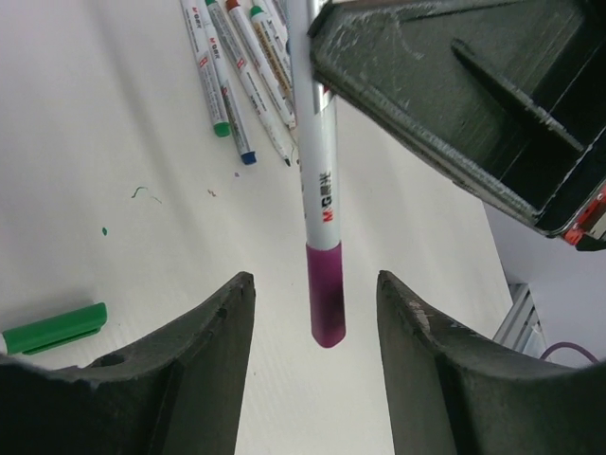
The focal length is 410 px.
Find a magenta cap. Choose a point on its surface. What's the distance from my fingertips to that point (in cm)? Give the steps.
Where the fingertips would meet: pixel (314, 280), depth ≈ 14.9 cm
Magenta cap: pixel (326, 277), depth ≈ 12.9 cm
Forward = object depth - fingertip depth = 12.9 - 14.9 = -2.0 cm
Right of the fingertips ≈ 0.4 cm
Down from the fingertips ≈ -0.3 cm
Total distance = sqrt(forward^2 + right^2 + down^2) = sqrt((-2.0)^2 + 0.4^2 + (-0.3)^2) = 2.1 cm
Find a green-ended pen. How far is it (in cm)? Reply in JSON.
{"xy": [46, 334], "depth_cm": 18.2}
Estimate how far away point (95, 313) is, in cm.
19.7
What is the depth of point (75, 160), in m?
0.212
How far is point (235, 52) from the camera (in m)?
0.299
